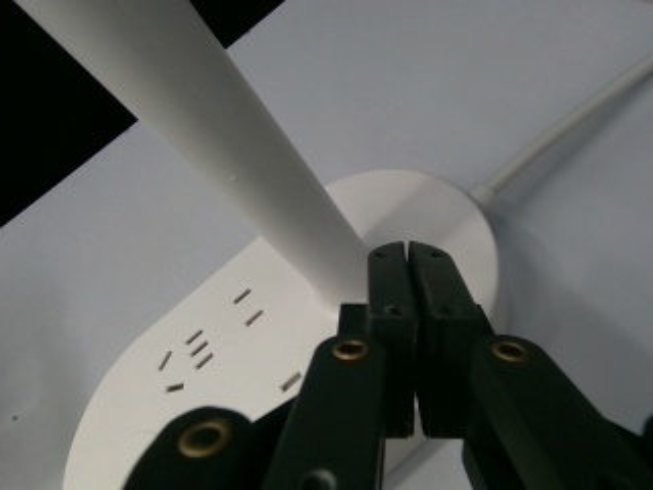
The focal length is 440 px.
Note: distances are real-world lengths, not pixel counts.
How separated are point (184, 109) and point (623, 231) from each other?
0.493 ft

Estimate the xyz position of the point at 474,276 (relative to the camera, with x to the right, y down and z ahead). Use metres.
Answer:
(0.047, 0.010, 0.136)

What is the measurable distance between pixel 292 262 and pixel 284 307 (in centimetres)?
3.5

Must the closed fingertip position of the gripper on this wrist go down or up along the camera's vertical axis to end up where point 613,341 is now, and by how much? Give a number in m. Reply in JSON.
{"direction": "down", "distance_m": 0.023}

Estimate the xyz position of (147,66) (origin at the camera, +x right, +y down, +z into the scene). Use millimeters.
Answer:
(-31, -31, 80)

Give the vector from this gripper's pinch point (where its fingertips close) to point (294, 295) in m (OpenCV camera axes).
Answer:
(-0.029, 0.010, 0.053)

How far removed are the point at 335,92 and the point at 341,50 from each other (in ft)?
0.14

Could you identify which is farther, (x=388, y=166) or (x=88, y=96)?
(x=88, y=96)

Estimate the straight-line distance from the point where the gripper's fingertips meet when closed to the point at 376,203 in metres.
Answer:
0.06

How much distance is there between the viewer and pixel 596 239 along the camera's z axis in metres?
0.15

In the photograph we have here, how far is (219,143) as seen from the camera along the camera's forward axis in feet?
0.31

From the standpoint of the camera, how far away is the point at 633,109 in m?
0.17

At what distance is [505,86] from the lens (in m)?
0.21

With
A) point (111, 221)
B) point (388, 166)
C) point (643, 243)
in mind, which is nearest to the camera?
point (643, 243)

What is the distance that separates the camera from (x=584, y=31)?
210 millimetres

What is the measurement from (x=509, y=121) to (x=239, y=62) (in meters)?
0.23

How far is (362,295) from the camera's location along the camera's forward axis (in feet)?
0.46

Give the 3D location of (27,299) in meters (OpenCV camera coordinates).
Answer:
(-0.193, 0.035, 0.300)

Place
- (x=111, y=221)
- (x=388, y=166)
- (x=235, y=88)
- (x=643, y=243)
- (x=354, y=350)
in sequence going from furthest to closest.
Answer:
(x=111, y=221) > (x=388, y=166) > (x=643, y=243) > (x=235, y=88) > (x=354, y=350)

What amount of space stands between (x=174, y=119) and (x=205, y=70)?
0.01 metres

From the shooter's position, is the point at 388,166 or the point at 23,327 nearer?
the point at 388,166

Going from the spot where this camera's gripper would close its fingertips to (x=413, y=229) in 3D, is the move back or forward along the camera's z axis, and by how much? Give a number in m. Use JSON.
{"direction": "forward", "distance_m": 0.045}

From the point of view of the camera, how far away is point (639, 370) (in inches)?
5.03

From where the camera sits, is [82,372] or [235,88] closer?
[235,88]

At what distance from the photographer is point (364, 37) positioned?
291 mm

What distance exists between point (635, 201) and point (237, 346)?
156mm

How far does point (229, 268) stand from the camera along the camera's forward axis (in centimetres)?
18.7
